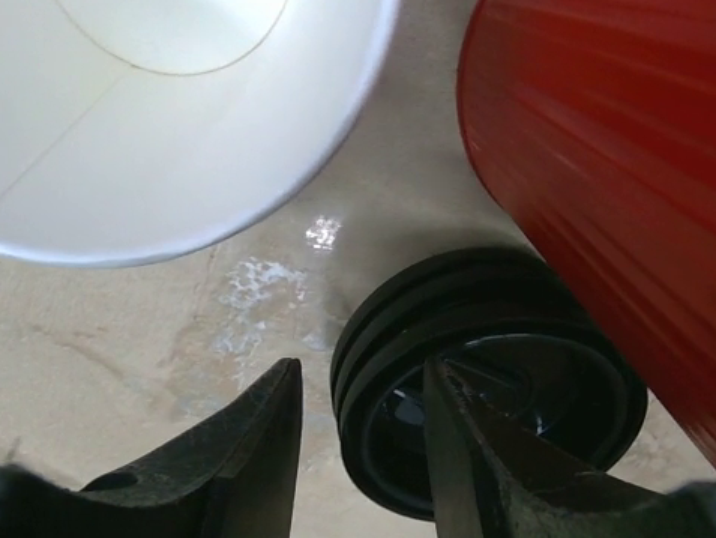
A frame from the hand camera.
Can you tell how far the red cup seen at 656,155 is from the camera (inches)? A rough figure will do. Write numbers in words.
Three inches.
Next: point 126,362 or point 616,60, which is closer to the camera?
Point 616,60.
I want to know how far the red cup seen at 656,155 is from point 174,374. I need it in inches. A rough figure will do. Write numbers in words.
Seven inches.
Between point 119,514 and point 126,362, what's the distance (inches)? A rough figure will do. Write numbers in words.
Seven inches.
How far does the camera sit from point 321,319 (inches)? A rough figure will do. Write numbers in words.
Eight inches.
